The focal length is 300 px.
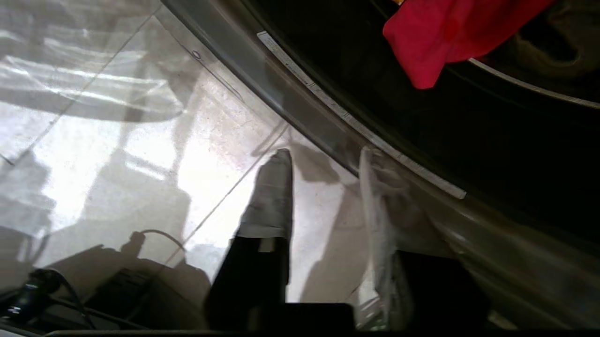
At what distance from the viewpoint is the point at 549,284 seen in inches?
9.33

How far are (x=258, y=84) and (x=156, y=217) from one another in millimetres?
404

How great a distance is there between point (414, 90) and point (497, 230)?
0.463ft

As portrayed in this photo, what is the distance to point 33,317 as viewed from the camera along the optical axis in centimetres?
36.4

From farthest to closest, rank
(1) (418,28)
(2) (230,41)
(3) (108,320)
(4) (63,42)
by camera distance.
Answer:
(4) (63,42), (3) (108,320), (2) (230,41), (1) (418,28)

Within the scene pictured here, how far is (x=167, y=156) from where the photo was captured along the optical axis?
0.571 m

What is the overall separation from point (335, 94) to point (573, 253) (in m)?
0.212

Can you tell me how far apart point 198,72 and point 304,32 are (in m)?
0.392

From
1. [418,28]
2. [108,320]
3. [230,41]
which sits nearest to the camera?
[418,28]

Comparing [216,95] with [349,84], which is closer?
[349,84]

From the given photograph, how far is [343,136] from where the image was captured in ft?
0.989

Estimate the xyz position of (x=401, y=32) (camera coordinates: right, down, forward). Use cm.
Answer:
(7.7, -10.4, 23.4)

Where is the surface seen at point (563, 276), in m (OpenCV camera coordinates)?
(0.200, 0.084, 0.228)

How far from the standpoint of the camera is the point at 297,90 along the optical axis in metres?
0.290

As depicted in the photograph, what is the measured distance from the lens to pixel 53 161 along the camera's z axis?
55.4 centimetres

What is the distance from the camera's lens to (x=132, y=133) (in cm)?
56.4

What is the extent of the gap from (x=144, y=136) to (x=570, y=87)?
60.1 centimetres

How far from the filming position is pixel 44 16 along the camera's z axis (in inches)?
21.26

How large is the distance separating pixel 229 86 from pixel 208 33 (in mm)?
302

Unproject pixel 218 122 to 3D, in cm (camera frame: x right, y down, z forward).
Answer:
(-15.6, -8.5, 57.6)

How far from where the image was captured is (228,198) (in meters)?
0.585
